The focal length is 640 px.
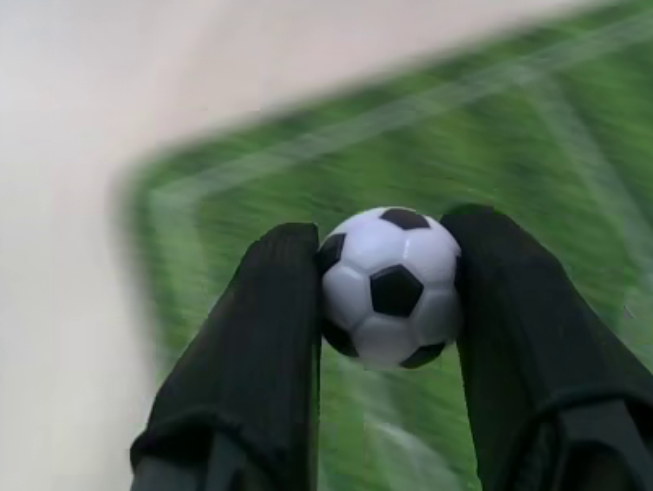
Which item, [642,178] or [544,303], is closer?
[544,303]

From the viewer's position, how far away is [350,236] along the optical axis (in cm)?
8.8

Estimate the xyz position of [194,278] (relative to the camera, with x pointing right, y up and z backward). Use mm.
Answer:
(-34, -8, -170)

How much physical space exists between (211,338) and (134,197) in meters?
0.123

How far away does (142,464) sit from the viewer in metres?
0.062

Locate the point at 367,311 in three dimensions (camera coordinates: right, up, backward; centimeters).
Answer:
(0.5, -0.8, -8.4)

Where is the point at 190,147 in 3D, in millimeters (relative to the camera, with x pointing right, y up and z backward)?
(-39, 29, -187)

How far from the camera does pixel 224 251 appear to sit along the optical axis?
6.75 inches

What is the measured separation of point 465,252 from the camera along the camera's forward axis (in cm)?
8.6

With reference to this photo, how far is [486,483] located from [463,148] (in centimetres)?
11.9

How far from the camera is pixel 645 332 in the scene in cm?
15.3

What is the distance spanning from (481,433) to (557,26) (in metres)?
0.154

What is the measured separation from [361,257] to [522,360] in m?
0.027

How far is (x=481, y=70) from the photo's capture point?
0.187 m

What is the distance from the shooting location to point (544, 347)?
0.210 ft

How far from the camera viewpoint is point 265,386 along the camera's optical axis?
63mm

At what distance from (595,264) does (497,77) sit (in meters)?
0.063

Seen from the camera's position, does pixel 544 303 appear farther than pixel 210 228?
No

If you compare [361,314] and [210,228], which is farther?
[210,228]

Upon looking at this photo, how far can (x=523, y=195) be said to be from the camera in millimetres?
170

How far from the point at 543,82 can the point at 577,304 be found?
132 mm
